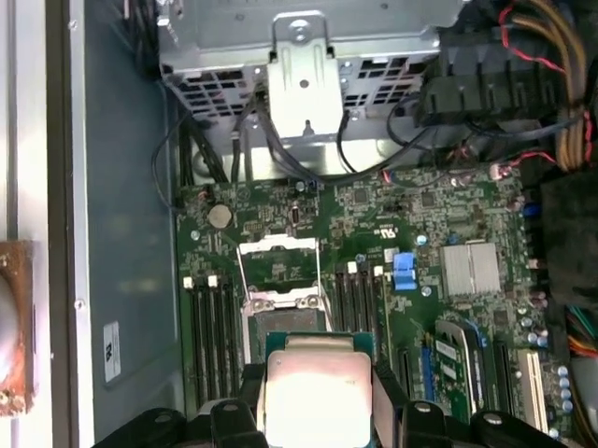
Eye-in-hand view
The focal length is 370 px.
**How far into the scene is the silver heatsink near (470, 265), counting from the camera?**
roughly 308 millimetres

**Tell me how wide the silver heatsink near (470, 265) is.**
roughly 46 millimetres

